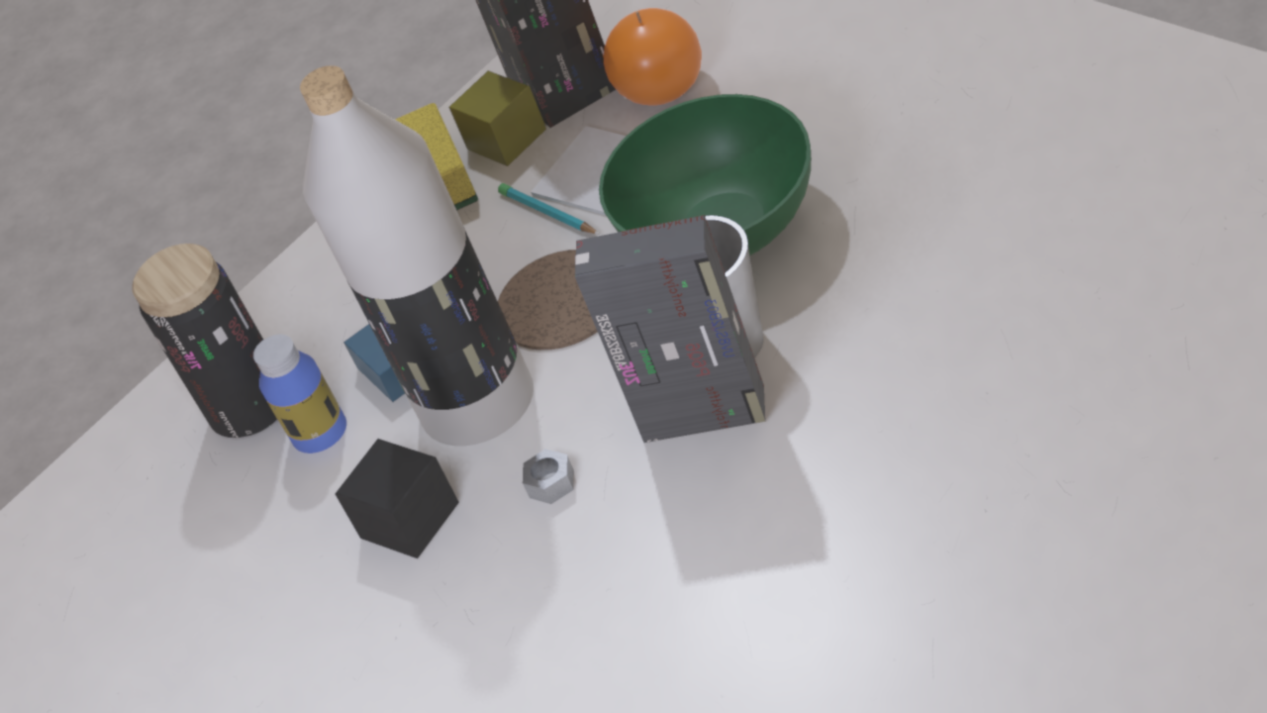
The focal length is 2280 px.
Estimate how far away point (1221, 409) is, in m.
1.474
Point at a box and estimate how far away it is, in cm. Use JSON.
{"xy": [671, 329], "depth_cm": 150.9}
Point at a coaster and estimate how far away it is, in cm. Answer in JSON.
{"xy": [546, 304], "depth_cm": 171.0}
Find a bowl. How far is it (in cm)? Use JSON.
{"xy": [711, 166], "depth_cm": 175.0}
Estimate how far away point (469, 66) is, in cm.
313.7
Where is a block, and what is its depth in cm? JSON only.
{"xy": [397, 498], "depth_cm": 154.7}
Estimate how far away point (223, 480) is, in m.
1.683
